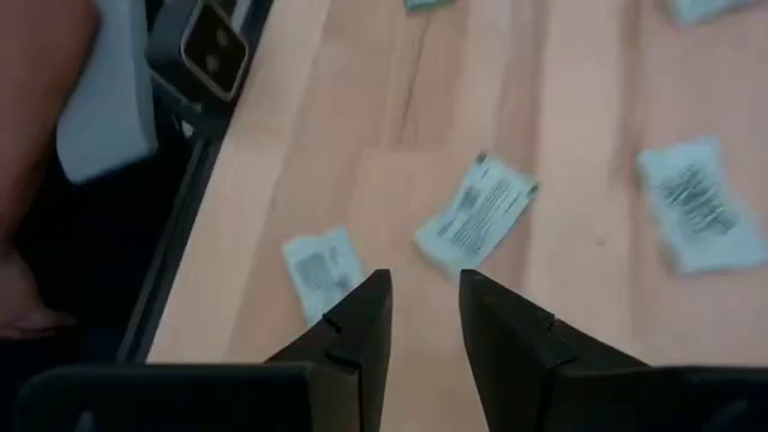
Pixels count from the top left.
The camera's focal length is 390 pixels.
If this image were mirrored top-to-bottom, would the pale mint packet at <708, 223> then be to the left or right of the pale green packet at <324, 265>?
right

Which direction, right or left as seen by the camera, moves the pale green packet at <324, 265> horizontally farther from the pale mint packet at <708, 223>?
left

